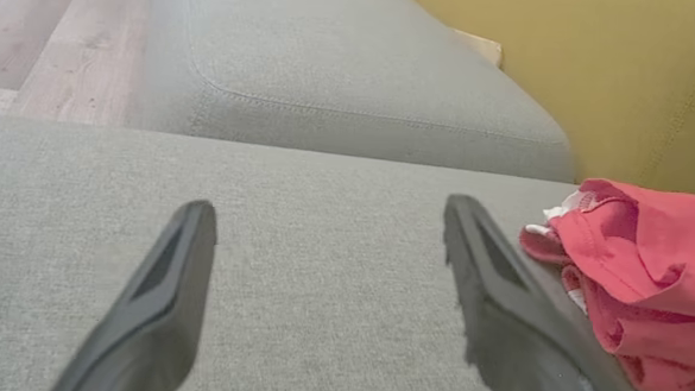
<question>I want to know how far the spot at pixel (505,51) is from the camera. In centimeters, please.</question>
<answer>approx. 107.8 cm</answer>
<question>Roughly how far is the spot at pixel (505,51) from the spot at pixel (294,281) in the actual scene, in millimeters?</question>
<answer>approx. 890 mm</answer>
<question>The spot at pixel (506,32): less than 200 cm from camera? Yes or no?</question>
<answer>yes</answer>
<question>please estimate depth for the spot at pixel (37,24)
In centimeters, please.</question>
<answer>approx. 147.4 cm</answer>
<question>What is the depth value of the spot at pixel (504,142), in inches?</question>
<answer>approx. 29.8 in</answer>
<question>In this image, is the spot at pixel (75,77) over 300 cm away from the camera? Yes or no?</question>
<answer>no</answer>
